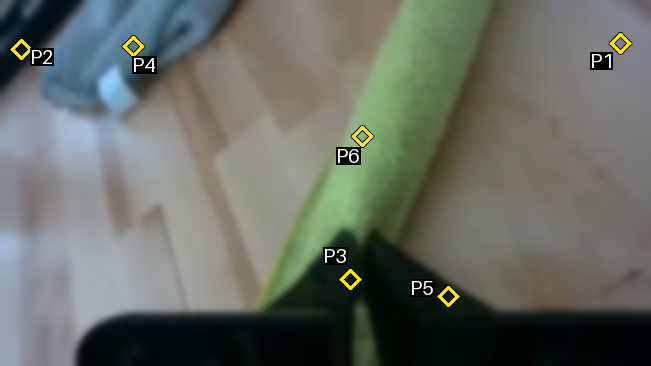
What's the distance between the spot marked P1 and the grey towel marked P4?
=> 253 mm
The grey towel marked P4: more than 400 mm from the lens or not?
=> nope
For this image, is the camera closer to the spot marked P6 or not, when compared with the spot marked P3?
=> nope
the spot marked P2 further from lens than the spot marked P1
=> yep
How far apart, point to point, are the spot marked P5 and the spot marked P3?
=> 20 mm
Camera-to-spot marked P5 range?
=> 63 mm
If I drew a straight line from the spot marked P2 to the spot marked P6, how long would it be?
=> 410 mm
